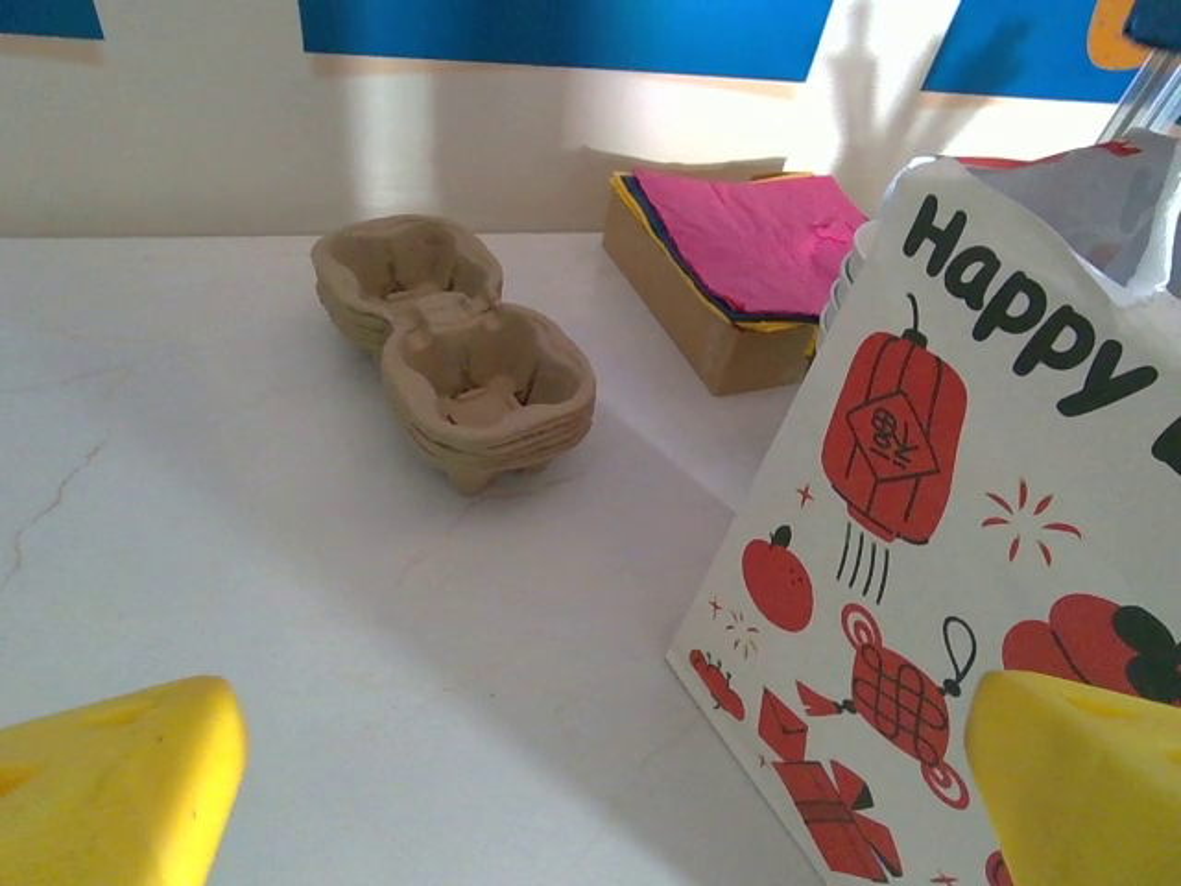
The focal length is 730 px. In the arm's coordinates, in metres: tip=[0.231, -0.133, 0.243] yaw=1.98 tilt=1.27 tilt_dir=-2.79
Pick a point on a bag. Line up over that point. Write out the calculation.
Bag: pixel (962, 512)
Where the gripper would land: below the image
Offset right in the image ~ 0.104 m
Offset up in the image ~ 0.082 m
Image right, in the arm's axes = (cos(yaw), sin(yaw)) = (cos(1.98), sin(1.98)) = (-0.398, 0.917)
Image up, in the arm's axes = (-sin(yaw), cos(yaw)) = (-0.917, -0.398)
Move = offset right * image right + offset up * image up = 0.104 * (-0.398, 0.917) + 0.082 * (-0.917, -0.398) = (-0.117, 0.063) m
Target = tip + move = (0.231, -0.133) + (-0.117, 0.063) = (0.114, -0.070) m
Distance to move = sqrt((-0.117)**2 + 0.063**2) = 0.133 m
Lined up before moving (within 0.02 m)? 0.133 >= 0.02, so no
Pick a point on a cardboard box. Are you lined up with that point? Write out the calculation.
Cardboard box: pixel (735, 360)
Where the gripper would land: below the image
Offset right in the image ~ 0.129 m
Offset up in the image ~ 0.352 m
Image right, in the arm's axes = (cos(yaw), sin(yaw)) = (cos(1.98), sin(1.98)) = (-0.398, 0.917)
Image up, in the arm's axes = (-sin(yaw), cos(yaw)) = (-0.917, -0.398)
Move = offset right * image right + offset up * image up = 0.129 * (-0.398, 0.917) + 0.352 * (-0.917, -0.398) = (-0.374, -0.022) m
Target = tip + move = (0.231, -0.133) + (-0.374, -0.022) = (-0.143, -0.155) m
Distance to move = sqrt((-0.374)**2 + (-0.022)**2) = 0.375 m
Lined up (within 0.02 m)? 0.375 >= 0.02, so no
